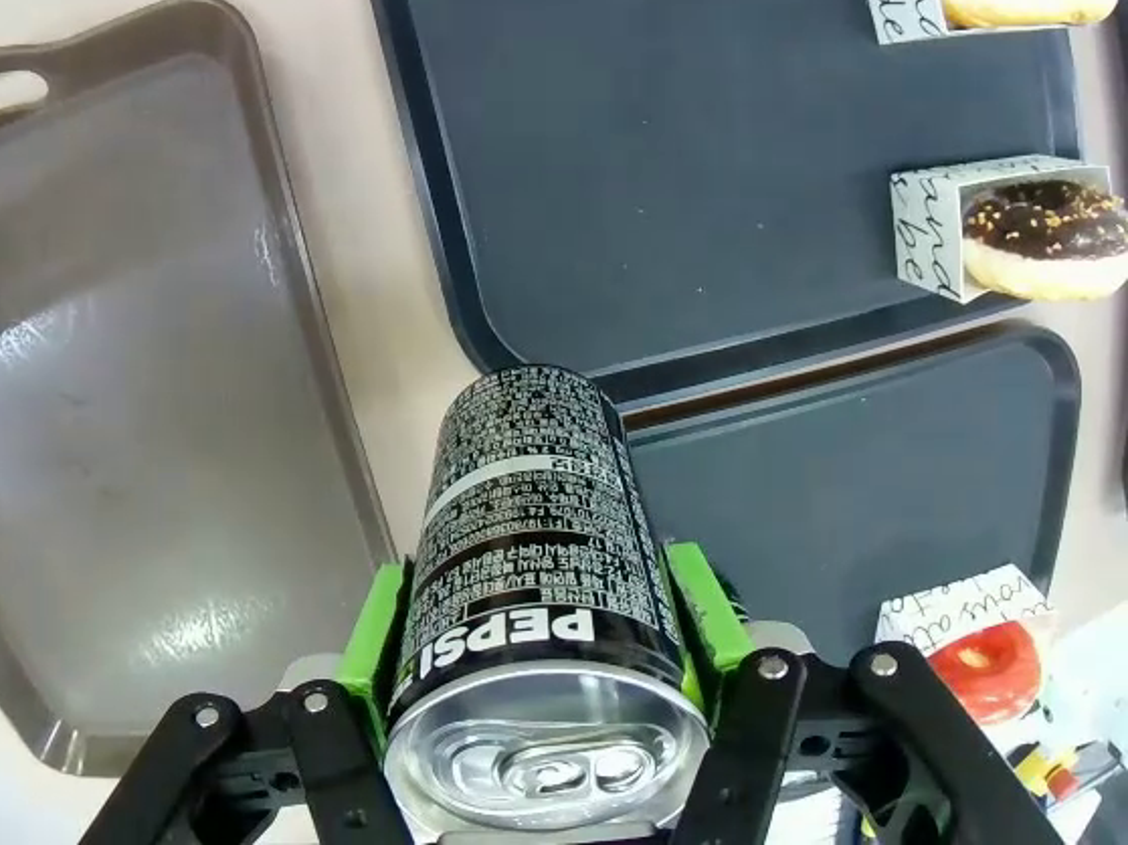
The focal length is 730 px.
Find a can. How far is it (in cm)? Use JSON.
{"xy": [542, 714], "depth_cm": 9.4}
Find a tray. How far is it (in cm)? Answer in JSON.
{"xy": [664, 122], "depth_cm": 28.3}
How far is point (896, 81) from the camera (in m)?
0.277
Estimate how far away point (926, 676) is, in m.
0.088
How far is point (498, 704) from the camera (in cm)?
9.4
